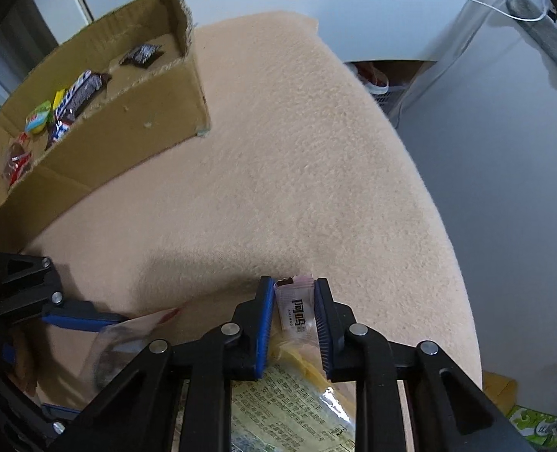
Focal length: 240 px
<question>Point to a beige cloth-covered table.</question>
<answer>[289, 155]</answer>
<question>How far does the camera sit from point [242, 94]? Answer in a sentence.</question>
<answer>It's roughly 0.159 m from the lens.</answer>
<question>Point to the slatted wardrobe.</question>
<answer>No slatted wardrobe in view, so I can't say.</answer>
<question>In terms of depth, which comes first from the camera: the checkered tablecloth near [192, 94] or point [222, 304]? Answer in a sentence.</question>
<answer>I don't see the checkered tablecloth anywhere in the frame.</answer>
